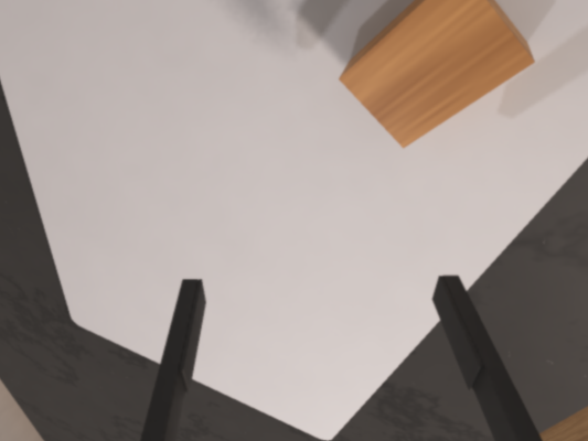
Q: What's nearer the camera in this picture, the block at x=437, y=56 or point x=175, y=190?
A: the block at x=437, y=56
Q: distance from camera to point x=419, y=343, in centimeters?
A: 25.9 cm
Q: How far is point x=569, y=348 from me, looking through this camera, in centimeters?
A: 22.3 cm
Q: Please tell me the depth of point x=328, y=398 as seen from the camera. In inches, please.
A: 13.3 in
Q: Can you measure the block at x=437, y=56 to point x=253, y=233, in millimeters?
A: 143 mm
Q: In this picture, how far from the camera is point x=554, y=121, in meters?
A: 0.149 m
